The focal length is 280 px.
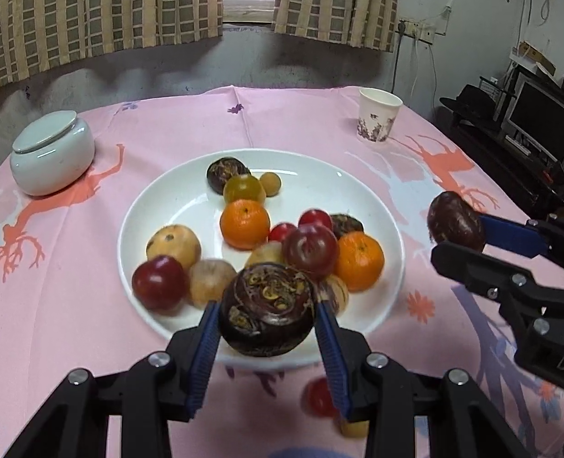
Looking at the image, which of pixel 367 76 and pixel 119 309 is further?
pixel 367 76

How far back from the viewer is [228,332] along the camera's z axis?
0.337 ft

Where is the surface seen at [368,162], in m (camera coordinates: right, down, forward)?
(0.128, -0.099, 0.396)

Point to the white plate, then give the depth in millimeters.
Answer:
[382,215], 275 millimeters

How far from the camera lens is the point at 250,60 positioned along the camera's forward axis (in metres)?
0.884

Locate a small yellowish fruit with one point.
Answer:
(353, 426)

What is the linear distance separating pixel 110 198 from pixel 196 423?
26.1cm

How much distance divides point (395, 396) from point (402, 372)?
1.0cm

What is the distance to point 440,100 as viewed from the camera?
3.707 feet

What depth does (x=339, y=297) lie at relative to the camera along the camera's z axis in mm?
186

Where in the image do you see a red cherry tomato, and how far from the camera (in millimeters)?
(317, 397), 158 millimeters

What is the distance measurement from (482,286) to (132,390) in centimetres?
13.6

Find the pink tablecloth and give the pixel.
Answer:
(38,356)

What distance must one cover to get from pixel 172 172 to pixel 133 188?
64mm

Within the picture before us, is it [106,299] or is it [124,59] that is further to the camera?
[124,59]

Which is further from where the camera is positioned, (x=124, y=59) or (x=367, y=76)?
(x=367, y=76)

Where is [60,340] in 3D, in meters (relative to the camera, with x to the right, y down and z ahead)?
(-0.182, 0.092, 0.165)

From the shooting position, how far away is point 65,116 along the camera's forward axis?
28.0cm

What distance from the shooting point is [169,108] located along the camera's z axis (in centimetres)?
46.2

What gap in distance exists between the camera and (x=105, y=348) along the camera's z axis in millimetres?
173

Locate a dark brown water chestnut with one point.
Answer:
(267, 310)

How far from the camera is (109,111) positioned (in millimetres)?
454
